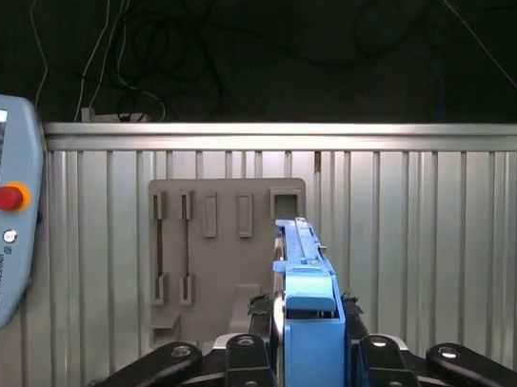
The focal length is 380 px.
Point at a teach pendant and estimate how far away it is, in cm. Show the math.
Position in the image: (2, 213)
Opposite edges: (8, 96), (8, 320)
Apparent size = 320 - 96 = 224 px
Physical size ≈ 28.3 cm
Distance from the camera = focal length * physical size / apparent size = 380 * 28.3 / 224 = 48.0 cm
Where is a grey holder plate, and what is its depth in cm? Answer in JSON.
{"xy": [226, 241], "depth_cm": 49.6}
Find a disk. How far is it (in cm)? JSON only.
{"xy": [302, 294], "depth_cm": 13.0}
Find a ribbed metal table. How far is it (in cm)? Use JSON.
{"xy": [449, 252], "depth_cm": 51.2}
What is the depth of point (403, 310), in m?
0.512
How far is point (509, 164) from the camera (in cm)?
51.1
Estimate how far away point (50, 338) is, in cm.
50.5
